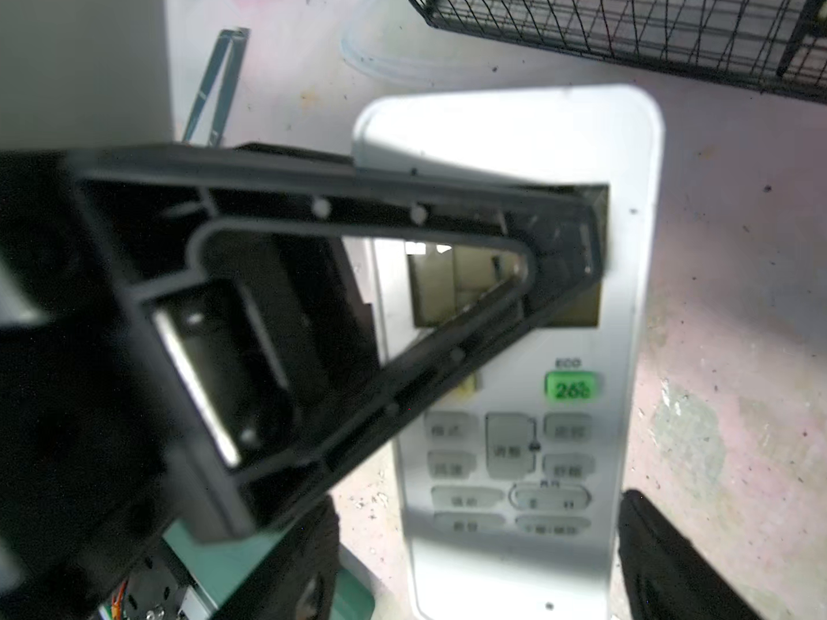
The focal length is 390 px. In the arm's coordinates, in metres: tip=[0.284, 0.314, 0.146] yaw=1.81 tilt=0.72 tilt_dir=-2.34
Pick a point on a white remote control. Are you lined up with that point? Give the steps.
White remote control: at (518, 459)
Spot straight below the gripper: (572, 415)
Gap right in the picture ≈ 0.016 m, after correcting for the viewing angle (in raw pixels, the point is left of the landing spot)
Gap up in the picture ≈ 0.016 m, after correcting for the viewing angle (in raw pixels, the point is below the landing spot)
Picture right, in the arm's axes = (cos(yaw), sin(yaw)) = (cos(1.81), sin(1.81)) = (-0.237, 0.972)
Picture up, in the arm's axes = (-sin(yaw), cos(yaw)) = (-0.972, -0.237)
Move = gap right * picture right + gap up * picture up = 0.016 * (-0.237, 0.972) + 0.016 * (-0.972, -0.237) = (-0.019, 0.012) m
New position = tip + move = (0.284, 0.314) + (-0.019, 0.012) = (0.265, 0.326) m
Length of the move = sqrt((-0.019)^2 + 0.012^2) = 0.022 m
Lined up (within 0.02 m)? 0.022 >= 0.02, so no
